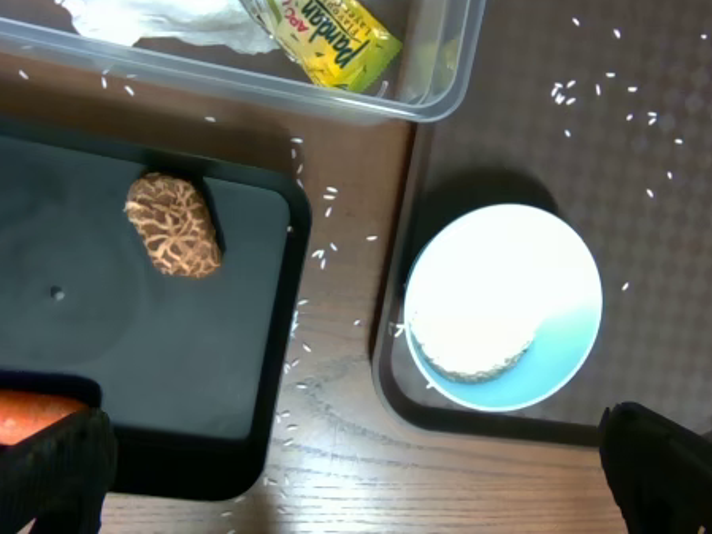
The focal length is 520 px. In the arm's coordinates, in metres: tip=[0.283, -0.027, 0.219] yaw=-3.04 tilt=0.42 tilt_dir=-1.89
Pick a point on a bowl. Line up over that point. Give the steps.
Bowl: at (508, 257)
Where the gripper would land: (290, 279)
Gap right in the image ≈ 0.134 m
Gap up in the image ≈ 0.013 m
Image right, in the arm's axes = (cos(yaw), sin(yaw)) = (cos(-3.04), sin(-3.04)) = (-0.995, -0.101)
Image up, in the arm's axes = (-sin(yaw), cos(yaw)) = (0.101, -0.995)
Move = gap right × image right + gap up × image up = 0.134 × (-0.995, -0.101) + 0.013 × (0.101, -0.995) = (-0.132, -0.026) m
Target = tip + move = (0.283, -0.027) + (-0.132, -0.026) = (0.151, -0.053) m
Distance to move = √((-0.132)² + (-0.026)²) = 0.135 m
Lined up to begin with (within 0.02 m)? 0.135 ≥ 0.02, so no
